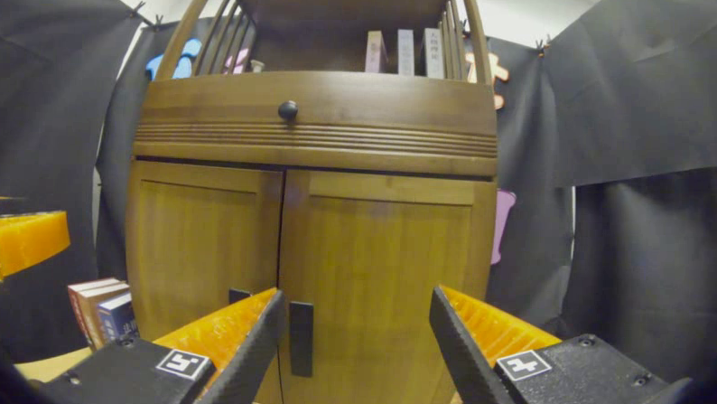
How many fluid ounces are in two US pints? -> Two US pints equal 32 US fluid ounces.
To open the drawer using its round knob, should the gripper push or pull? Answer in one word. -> Pull
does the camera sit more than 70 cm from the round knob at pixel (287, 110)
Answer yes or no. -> no
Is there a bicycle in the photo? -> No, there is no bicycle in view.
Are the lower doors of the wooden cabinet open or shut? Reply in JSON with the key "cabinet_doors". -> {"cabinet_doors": "shut"}
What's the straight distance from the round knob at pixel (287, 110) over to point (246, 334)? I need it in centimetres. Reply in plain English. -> The 3D distance between the round knob at pixel (287, 110) and point (246, 334) comes to 31.2 cm.
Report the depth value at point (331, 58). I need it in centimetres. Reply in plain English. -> Point (331, 58) lies at roughly 75.2 cm from the camera.
